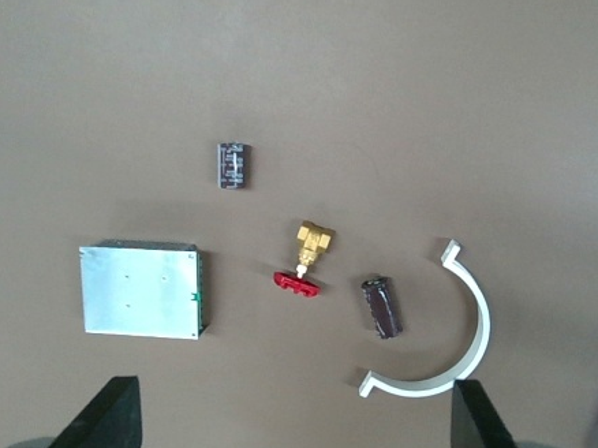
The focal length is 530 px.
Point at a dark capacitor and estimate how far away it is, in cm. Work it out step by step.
Position in the image: (377, 291)
Endpoints: (374, 279), (390, 337)
Apparent size = √((390 − 374)² + (337 − 279)²) = 60 px
Physical size ≈ 6.5 cm
Depth = focal length × physical size / apparent size = 530 × 6.5 / 60 = 57.4 cm
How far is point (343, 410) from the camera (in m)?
0.613
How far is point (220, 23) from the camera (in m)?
0.551
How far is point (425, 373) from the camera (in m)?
0.598
